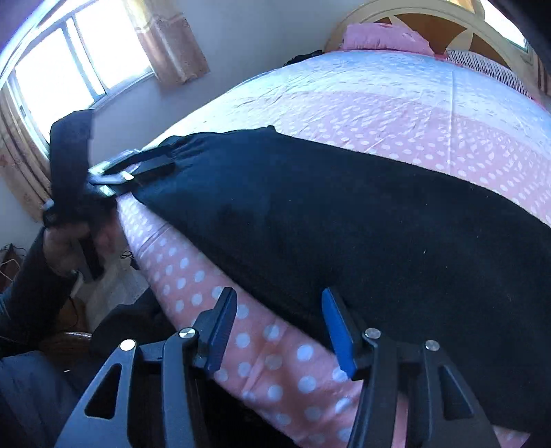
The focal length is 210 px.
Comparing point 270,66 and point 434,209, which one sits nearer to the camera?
point 434,209

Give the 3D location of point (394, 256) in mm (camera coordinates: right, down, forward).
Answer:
(72, 13, 116)

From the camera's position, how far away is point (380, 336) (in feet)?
0.227

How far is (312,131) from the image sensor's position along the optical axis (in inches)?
9.75

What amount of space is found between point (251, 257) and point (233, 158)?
13.5 cm

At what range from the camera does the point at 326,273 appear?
0.406 ft

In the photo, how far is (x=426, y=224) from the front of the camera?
12.0 centimetres

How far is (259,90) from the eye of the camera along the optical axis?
0.497m

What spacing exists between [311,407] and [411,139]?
263mm

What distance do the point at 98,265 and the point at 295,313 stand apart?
23.1 cm

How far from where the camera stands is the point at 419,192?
5.45 inches

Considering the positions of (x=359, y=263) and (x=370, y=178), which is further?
(x=370, y=178)

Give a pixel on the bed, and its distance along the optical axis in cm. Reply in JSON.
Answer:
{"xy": [361, 103], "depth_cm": 27.9}

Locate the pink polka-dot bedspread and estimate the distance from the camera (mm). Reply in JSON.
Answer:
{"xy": [396, 113], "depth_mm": 235}

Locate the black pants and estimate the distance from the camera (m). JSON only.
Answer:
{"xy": [361, 220], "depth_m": 0.136}

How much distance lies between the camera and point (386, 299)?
10.5 centimetres

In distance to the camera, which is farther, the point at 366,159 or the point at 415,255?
the point at 366,159

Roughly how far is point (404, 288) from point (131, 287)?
1.248 metres

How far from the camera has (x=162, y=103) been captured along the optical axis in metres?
1.049

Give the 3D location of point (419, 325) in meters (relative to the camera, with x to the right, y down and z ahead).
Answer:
(0.079, 0.050, 0.091)
